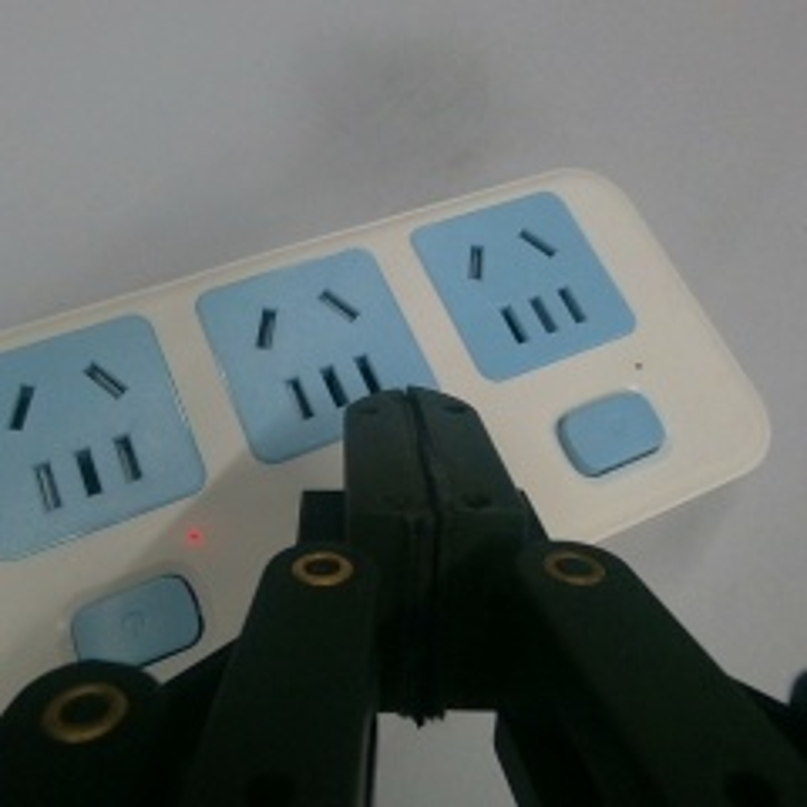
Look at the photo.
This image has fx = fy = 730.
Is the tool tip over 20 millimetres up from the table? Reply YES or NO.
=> YES
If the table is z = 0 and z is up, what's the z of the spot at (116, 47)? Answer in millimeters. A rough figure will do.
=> Its height is 0 millimetres.
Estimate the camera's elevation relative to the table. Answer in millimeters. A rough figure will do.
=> It's 142 millimetres up.
